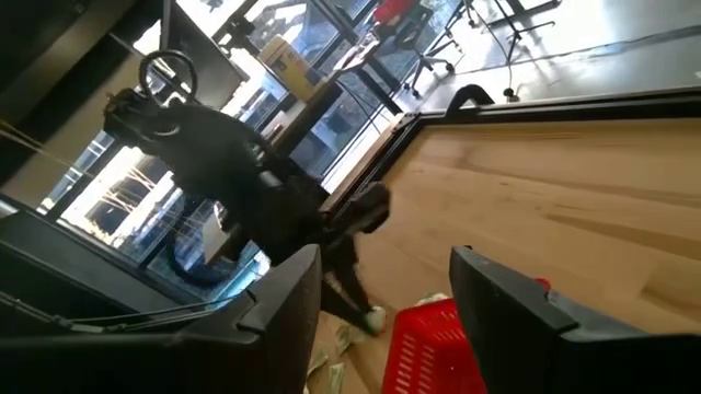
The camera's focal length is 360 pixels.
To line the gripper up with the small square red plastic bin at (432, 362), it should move 6 cm to the right and 22 cm down.
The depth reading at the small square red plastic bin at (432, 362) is 35 cm.
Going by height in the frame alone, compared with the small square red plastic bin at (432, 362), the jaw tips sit higher.
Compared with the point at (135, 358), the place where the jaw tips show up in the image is higher.
